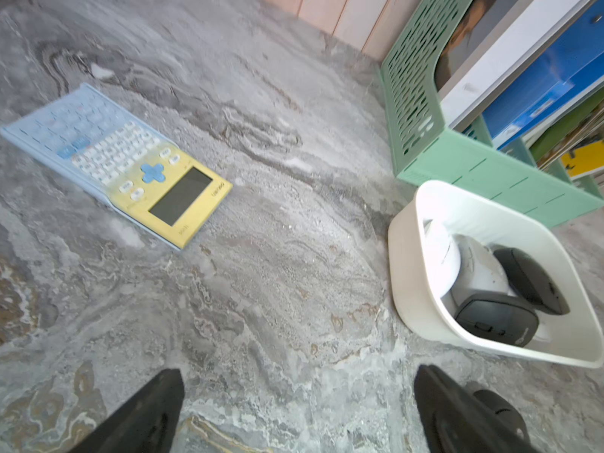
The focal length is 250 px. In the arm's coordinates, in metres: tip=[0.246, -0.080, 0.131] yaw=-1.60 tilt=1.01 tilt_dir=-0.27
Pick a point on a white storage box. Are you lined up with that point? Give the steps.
White storage box: at (409, 282)
Spot straight below the gripper: (242, 377)
Offset right in the picture ≈ 0.148 m
Offset up in the picture ≈ 0.077 m
Picture right, in the arm's axes = (cos(yaw), sin(yaw)) = (cos(-1.60), sin(-1.60)) = (-0.029, -1.000)
Picture up, in the arm's axes = (-sin(yaw), cos(yaw)) = (1.000, -0.029)
Move = offset right × picture right + offset up × picture up = 0.148 × (-0.029, -1.000) + 0.077 × (1.000, -0.029) = (0.073, -0.150) m
New position = tip + move = (0.246, -0.080) + (0.073, -0.150) = (0.319, -0.230) m
Distance to move = √(0.073² + (-0.150)²) = 0.167 m
Lined up (within 0.02 m)? 0.167 ≥ 0.02, so no
